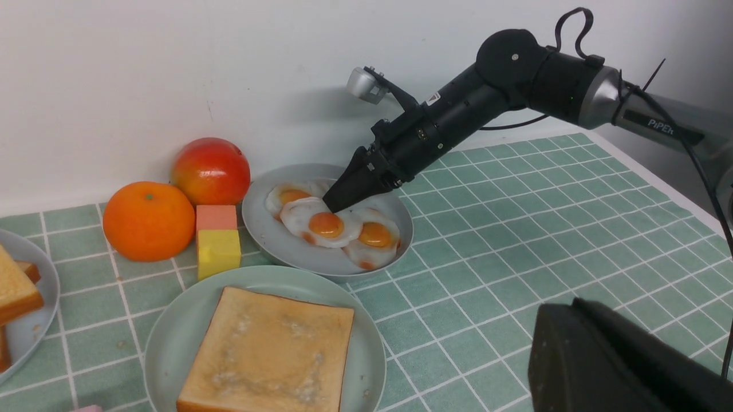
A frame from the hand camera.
Question: what's the real distance the tiny white sticker at (434, 99) to pixel (221, 317)
Use mm. Leave out the unit.
Answer: 278

Question: Estimate, in the real 3D scene, the distance from pixel (659, 290) to pixel (705, 91). Use mm. Leave out the unit.
Answer: 706

Question: How far does pixel (451, 192) sit from pixel (559, 266)? Use mm. Leave out the unit.
Answer: 172

Question: How far is the tiny white sticker at (434, 99) from me, looking through this camera? Use mm. Leave out the unit.
Answer: 497

Question: Pixel (265, 272) is how far from pixel (369, 264)? Use mm. Leave out the unit.
Answer: 114

Question: Of pixel (265, 272) and pixel (559, 266), which lies nearer to the camera?
Answer: pixel (265, 272)

Question: Find the distance between pixel (659, 290) and the camera. Use mm. Leave out the unit.
Answer: 643

Question: the depth at pixel (451, 192)? Use mm. Leave out the unit.
Answer: 717

